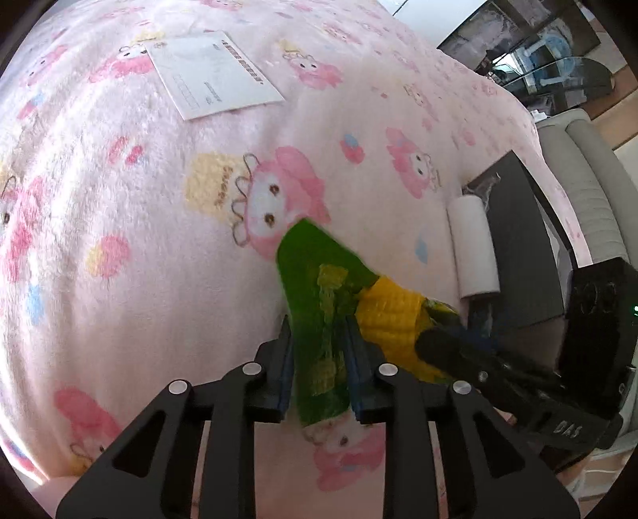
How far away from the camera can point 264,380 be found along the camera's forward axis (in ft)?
0.23

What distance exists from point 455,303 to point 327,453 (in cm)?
16.4

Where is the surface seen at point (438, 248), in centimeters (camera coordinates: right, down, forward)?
(11.0, -1.0, 20.3)

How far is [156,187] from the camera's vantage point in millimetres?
106

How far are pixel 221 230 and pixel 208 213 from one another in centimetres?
1.2

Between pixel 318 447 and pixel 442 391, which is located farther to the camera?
pixel 318 447

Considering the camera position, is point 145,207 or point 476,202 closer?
point 145,207

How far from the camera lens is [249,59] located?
16.9 cm

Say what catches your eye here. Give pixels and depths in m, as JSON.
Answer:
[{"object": "pink blanket", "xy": [160, 239], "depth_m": 0.103}, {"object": "blanket-covered desk", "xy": [119, 200], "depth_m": 0.094}, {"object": "green wrapper", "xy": [319, 299], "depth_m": 0.108}]

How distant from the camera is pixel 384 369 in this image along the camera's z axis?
7.3cm

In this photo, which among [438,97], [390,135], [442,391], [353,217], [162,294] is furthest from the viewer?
[438,97]

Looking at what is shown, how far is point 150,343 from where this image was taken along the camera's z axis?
89mm

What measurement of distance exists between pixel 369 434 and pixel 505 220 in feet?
0.84

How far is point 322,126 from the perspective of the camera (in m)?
0.18

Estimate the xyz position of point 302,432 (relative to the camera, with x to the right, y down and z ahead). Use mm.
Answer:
(-8, 96, 111)

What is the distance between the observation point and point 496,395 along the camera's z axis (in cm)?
7.7

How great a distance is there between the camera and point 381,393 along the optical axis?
0.216ft

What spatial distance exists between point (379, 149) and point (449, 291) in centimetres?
14.6
